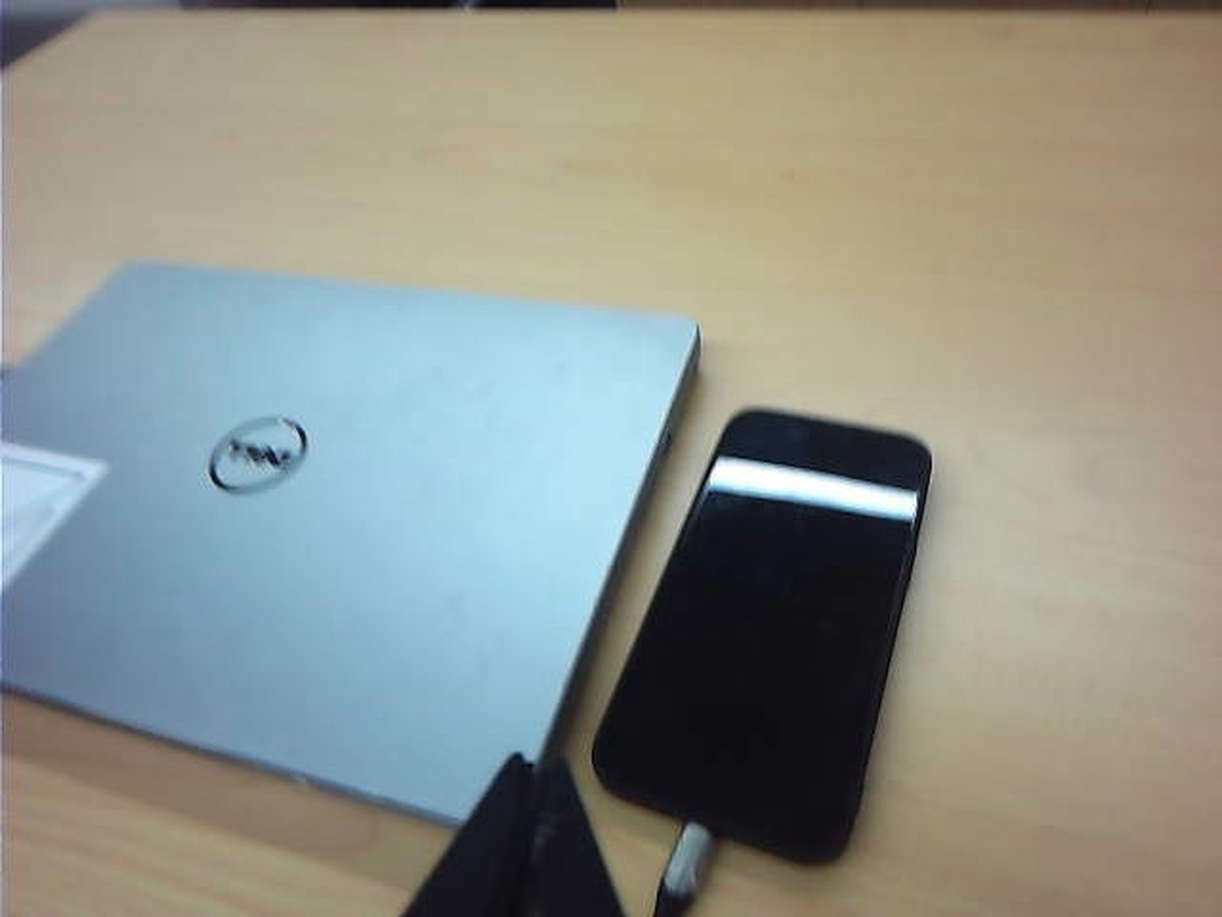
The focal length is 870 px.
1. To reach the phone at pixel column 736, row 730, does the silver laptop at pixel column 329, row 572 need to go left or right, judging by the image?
right
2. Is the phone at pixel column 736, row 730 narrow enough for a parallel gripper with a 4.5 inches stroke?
yes
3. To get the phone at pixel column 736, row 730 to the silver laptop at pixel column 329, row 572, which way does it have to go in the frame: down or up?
up
